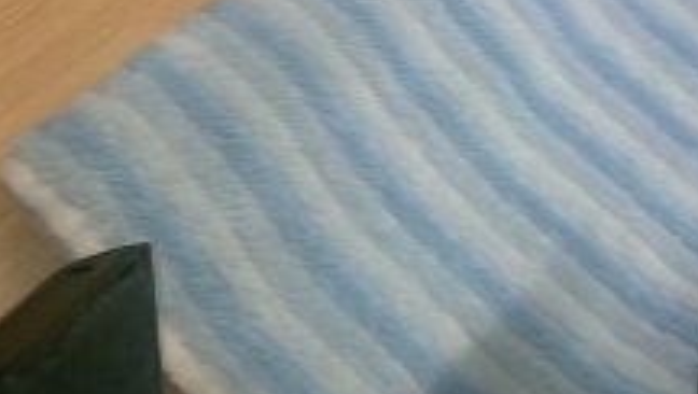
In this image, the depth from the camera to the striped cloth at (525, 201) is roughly 5.2 in.
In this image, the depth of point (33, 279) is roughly 5.2 in.
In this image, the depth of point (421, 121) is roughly 5.3 in.
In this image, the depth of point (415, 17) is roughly 5.8 in.
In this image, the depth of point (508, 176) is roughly 5.3 in.
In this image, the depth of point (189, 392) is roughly 4.2 in.
